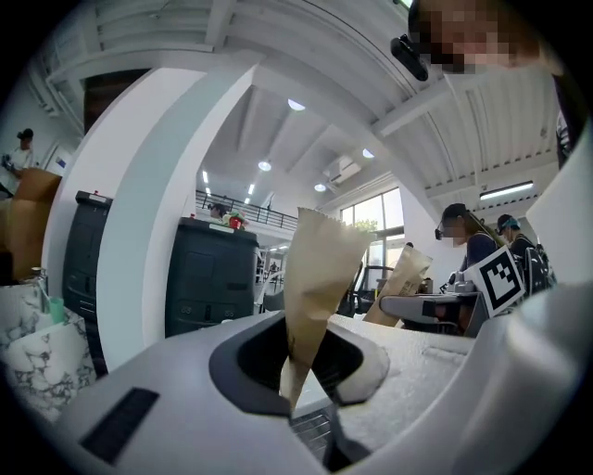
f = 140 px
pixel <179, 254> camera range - 60 centimeters
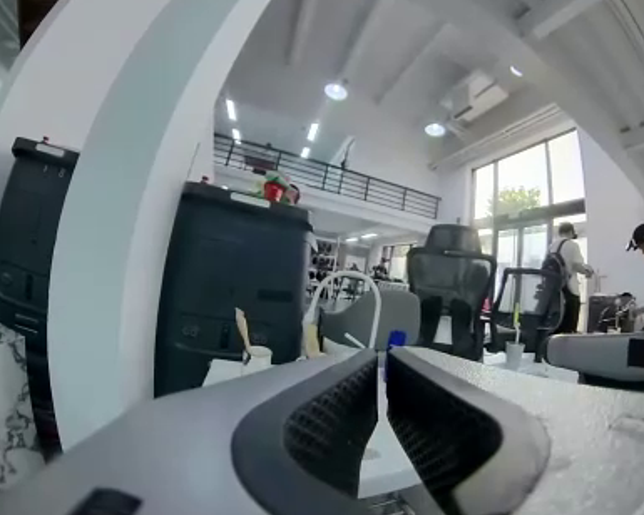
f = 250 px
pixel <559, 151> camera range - 349 centimeters
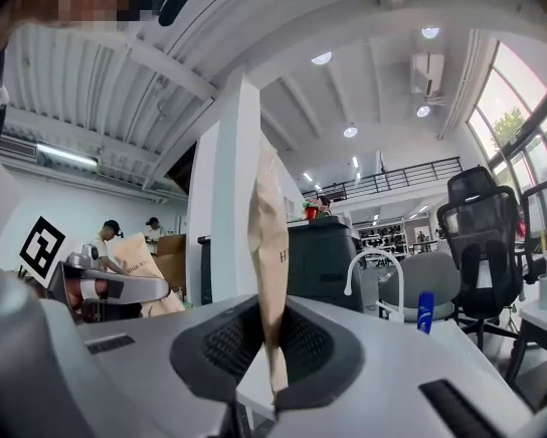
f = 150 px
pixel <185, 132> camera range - 167 centimeters
